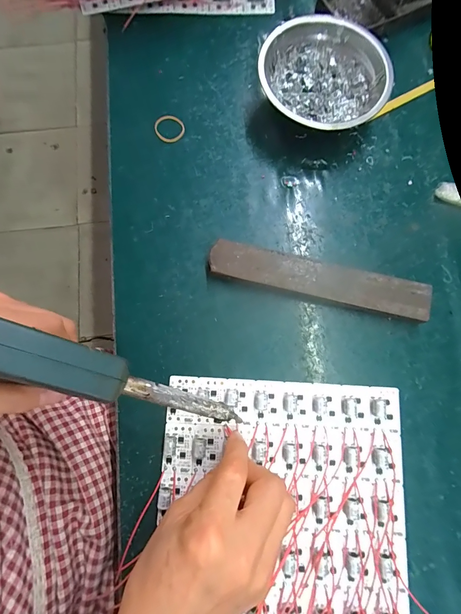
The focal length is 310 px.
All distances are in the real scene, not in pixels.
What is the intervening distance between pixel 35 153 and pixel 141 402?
1.291m

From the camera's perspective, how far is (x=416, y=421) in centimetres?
27.1

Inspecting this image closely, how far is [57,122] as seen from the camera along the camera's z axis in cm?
114.4

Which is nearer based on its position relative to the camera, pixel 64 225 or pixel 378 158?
pixel 378 158

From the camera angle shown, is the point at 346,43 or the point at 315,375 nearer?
the point at 315,375

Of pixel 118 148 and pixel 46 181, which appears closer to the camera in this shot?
pixel 118 148

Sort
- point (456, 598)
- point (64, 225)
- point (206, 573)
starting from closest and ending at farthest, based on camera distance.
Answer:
point (206, 573)
point (456, 598)
point (64, 225)

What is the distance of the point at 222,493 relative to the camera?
0.193m

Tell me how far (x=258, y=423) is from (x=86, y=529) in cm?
18.6

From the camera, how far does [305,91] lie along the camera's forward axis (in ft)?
1.055

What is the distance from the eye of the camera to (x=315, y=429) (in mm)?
267

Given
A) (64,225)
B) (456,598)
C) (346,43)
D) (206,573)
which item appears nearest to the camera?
(206,573)

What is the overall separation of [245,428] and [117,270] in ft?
0.611

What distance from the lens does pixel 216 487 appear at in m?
0.196

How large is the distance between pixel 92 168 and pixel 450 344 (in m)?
1.193

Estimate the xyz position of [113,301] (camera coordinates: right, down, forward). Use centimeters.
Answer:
(-11.0, -0.5, 28.8)

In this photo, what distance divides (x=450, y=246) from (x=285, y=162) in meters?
0.182

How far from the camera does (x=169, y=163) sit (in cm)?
31.7

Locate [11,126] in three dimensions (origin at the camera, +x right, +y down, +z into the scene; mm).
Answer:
(-829, -684, 1165)

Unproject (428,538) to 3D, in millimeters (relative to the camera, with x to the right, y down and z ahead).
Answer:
(164, 192, 255)

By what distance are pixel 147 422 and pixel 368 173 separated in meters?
0.322

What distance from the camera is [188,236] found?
0.299 m

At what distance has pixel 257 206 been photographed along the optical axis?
1.005 ft
